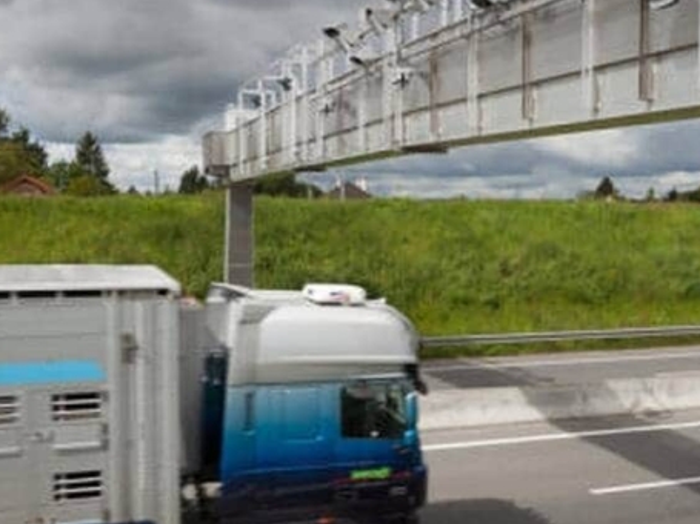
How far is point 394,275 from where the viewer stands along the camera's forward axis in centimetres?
3347

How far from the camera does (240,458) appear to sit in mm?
8894

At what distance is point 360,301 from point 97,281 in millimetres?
2752

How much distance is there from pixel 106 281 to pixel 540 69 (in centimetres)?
550

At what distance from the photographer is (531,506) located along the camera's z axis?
41.5ft

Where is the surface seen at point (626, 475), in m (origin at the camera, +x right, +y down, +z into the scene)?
(4.21, 3.25, 14.17)

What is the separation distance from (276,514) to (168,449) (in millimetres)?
1259

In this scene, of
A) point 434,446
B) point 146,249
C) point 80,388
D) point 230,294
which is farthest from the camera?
point 146,249

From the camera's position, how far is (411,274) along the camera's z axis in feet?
111

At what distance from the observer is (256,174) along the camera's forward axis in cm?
2173

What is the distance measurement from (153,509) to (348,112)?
957 centimetres

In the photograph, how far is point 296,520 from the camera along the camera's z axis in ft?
29.8

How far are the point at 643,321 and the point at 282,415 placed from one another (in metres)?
24.4

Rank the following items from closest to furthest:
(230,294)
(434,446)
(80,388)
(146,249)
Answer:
(80,388) < (230,294) < (434,446) < (146,249)

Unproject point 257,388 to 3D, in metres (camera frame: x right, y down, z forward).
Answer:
(-0.88, 1.20, 8.99)

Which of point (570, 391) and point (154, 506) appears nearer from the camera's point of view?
point (154, 506)

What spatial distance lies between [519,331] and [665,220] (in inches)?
655

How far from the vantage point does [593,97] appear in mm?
9674

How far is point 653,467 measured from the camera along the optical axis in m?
14.6

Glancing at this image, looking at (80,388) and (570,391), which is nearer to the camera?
(80,388)

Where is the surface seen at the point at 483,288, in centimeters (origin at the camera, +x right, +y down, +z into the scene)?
(485, 95, 3391)

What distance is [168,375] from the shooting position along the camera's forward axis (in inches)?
335

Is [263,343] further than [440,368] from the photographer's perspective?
No
